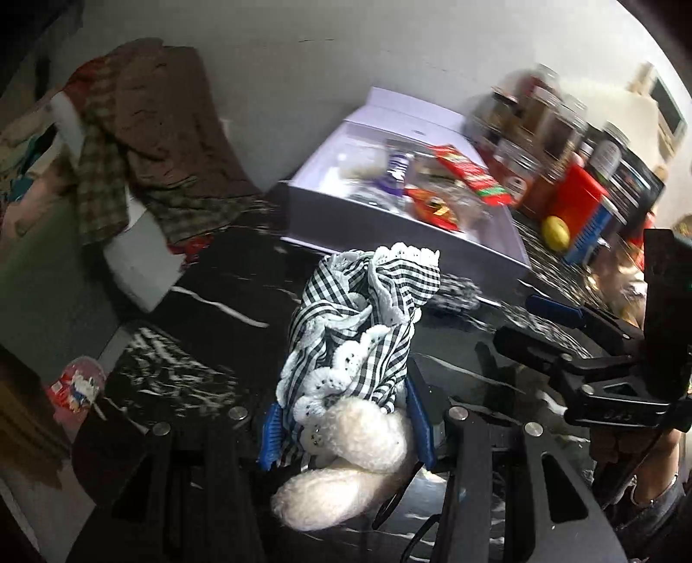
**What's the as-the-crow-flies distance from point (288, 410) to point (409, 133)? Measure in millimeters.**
Looks like 399 mm.

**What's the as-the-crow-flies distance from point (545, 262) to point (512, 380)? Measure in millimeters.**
Looks like 247 mm.

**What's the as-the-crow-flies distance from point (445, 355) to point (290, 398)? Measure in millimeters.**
Looks like 144 mm.

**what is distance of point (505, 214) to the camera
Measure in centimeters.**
Estimated at 25.7 cm.

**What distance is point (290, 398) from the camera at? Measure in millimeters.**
Its depth is about 89 mm.

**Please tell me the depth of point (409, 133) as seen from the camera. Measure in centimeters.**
34.2 cm, roughly.

